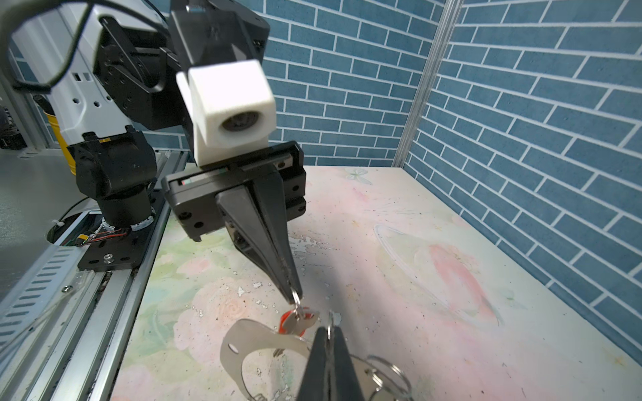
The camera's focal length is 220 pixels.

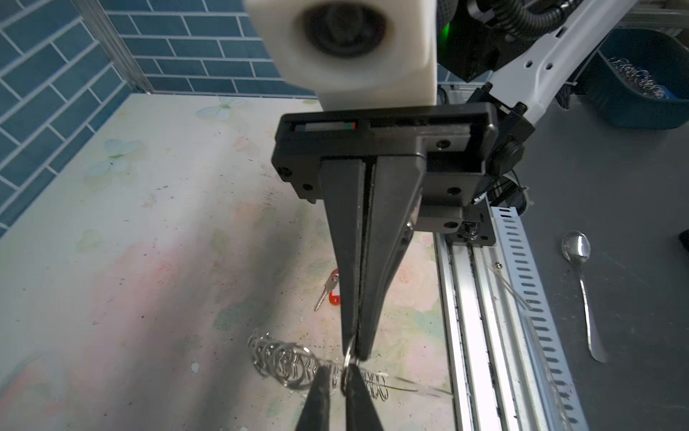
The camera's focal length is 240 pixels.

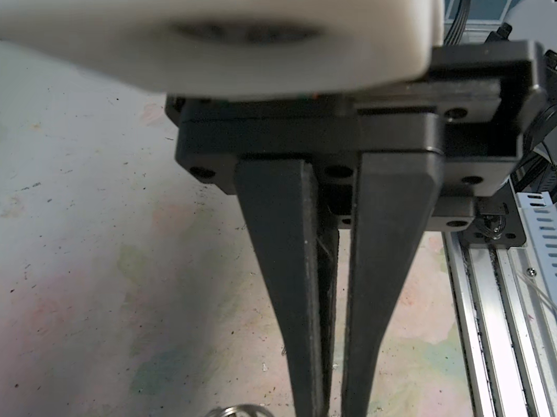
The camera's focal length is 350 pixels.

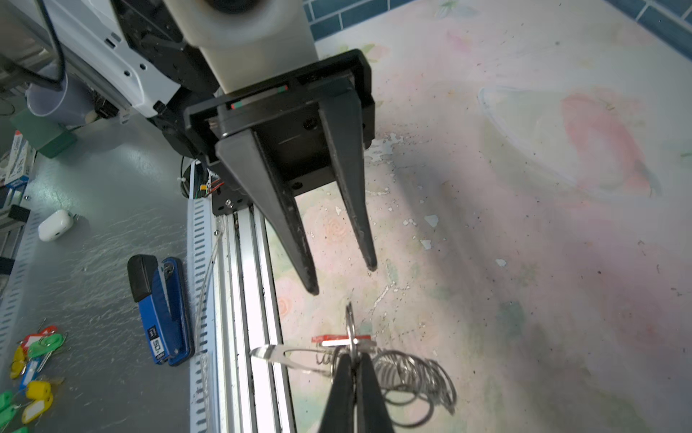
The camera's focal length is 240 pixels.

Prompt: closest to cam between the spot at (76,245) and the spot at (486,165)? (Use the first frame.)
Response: the spot at (76,245)

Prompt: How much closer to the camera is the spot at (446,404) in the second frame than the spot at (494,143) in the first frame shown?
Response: 31.9 centimetres

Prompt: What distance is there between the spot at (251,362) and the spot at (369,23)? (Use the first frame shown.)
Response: about 78.1 centimetres

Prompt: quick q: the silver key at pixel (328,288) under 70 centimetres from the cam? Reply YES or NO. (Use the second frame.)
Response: YES

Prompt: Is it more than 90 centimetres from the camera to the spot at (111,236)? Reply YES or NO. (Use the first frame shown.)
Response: NO

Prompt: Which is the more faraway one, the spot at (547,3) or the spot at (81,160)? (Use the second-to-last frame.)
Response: the spot at (81,160)

